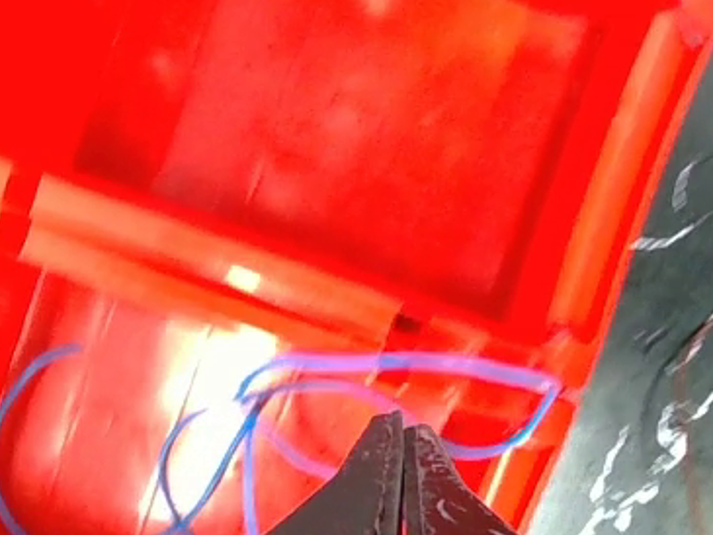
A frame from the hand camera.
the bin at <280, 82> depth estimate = 25cm
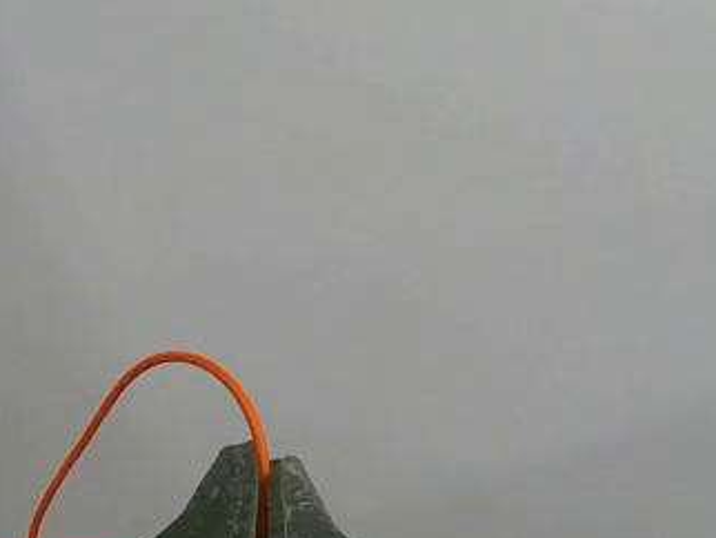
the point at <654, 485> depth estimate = 66cm
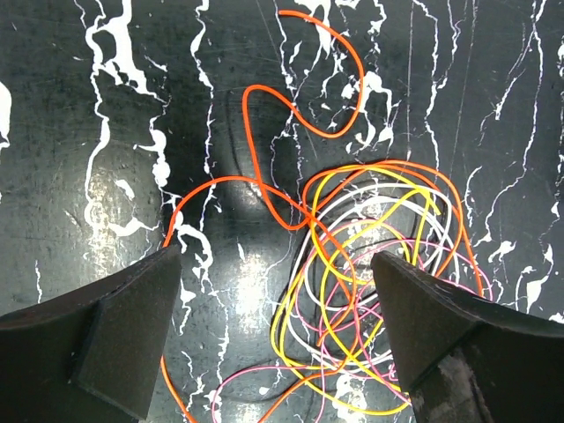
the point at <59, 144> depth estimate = 16cm
